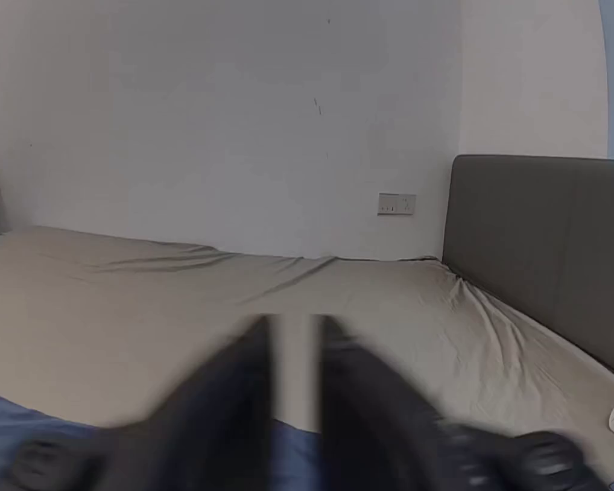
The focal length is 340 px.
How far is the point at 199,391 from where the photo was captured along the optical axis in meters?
0.074

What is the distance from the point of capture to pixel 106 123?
1.272 metres

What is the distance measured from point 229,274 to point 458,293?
82.8 cm

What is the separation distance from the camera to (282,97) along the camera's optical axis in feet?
4.370

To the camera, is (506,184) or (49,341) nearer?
(49,341)

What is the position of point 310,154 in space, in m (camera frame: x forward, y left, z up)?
(1.410, -0.015, 0.384)

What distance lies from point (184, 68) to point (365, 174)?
0.918 m

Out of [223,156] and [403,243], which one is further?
[403,243]

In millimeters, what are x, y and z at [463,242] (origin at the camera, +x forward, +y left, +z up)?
(1357, -656, -7)

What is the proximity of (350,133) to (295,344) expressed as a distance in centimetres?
95.1

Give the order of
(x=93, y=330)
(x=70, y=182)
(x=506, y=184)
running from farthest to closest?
(x=70, y=182)
(x=506, y=184)
(x=93, y=330)

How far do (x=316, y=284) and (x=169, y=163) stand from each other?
2.598ft

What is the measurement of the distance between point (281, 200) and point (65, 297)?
0.924 m

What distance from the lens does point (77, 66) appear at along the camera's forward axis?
3.864 feet

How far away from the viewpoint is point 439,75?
1.373 metres

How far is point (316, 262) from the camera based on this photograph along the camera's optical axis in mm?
1436

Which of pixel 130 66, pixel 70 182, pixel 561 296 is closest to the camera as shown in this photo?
pixel 561 296

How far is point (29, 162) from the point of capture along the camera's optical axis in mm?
1268

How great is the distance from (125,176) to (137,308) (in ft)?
2.439

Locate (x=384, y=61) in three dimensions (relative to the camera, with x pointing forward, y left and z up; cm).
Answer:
(133.3, -35.2, 79.8)

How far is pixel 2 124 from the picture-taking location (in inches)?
47.00

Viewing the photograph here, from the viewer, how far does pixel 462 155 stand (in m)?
1.378

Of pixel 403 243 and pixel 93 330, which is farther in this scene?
pixel 403 243
